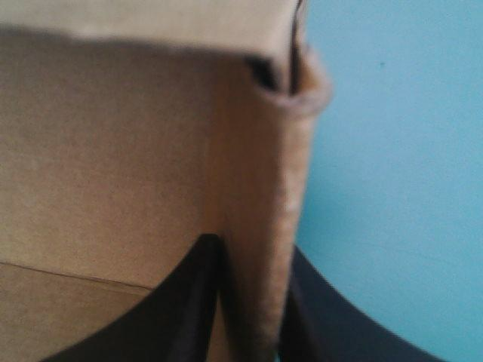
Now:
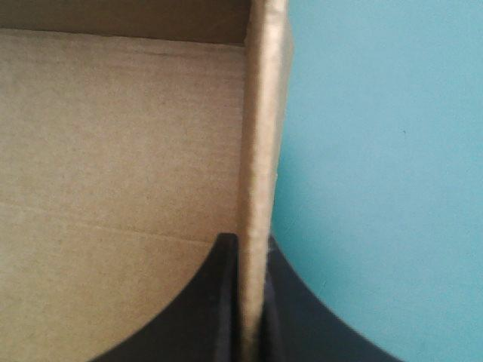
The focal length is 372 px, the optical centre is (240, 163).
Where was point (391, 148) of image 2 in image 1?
[349, 80]
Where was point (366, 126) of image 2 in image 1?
[323, 47]
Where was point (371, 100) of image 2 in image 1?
[334, 12]
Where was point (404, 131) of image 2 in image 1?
[370, 58]
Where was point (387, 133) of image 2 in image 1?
[348, 59]
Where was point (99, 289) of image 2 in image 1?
out of view
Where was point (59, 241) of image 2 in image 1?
out of view
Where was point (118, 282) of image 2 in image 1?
out of view
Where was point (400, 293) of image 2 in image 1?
[332, 254]
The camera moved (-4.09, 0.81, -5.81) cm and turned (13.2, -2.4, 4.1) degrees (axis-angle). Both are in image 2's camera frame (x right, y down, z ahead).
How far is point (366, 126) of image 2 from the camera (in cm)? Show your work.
Same point in image 1: (323, 47)
Lens distortion: small
With the camera's turn undone = (323, 47) rotated by (-13.2, 2.4, -4.1) degrees = (330, 130)
Parallax in x = 330 - 366 = -36 px
Pixels from centre = 330 - 240 = 90 px
Depth = (focal length · move right - pixels from centre · move ahead) / parallax = (372 · (-4.09) - 90 · (-5.81)) / (-36) = (-1521.48 - (-522.9)) / (-36) = -998.58 / (-36) = 27.7 cm
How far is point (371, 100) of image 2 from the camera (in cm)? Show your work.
Same point in image 1: (334, 12)
Lens distortion: small
With the camera's turn undone = (334, 12) rotated by (-13.2, 2.4, -4.1) degrees = (337, 97)
Parallax in x = 337 - 371 = -34 px
Pixels from centre = 337 - 240 = 97 px
Depth = (focal length · move right - pixels from centre · move ahead) / parallax = (372 · (-4.09) - 97 · (-5.81)) / (-34) = (-1521.48 - (-563.57)) / (-34) = -957.91 / (-34) = 28.2 cm
